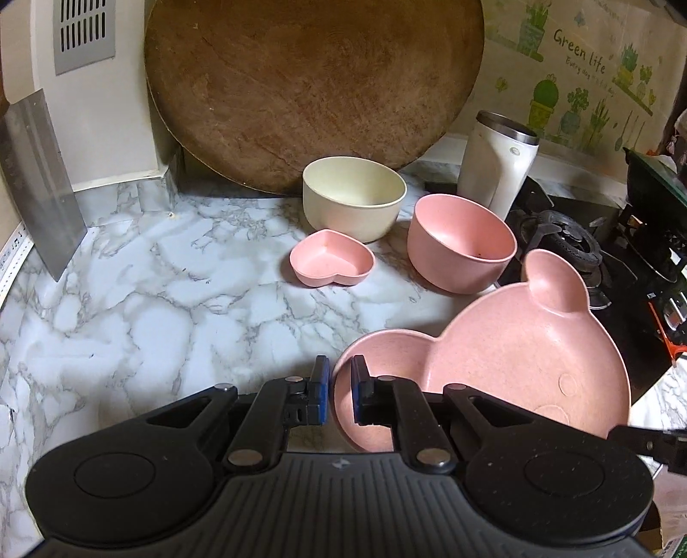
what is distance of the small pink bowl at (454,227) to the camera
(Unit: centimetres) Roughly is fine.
35 centimetres
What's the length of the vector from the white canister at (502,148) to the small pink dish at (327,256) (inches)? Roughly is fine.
9 inches
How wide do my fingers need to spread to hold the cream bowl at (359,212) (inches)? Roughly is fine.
4 inches
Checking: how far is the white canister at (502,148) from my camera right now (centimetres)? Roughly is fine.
32 centimetres
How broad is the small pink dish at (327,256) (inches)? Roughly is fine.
3 inches
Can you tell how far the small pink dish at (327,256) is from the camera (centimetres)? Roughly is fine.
32 centimetres
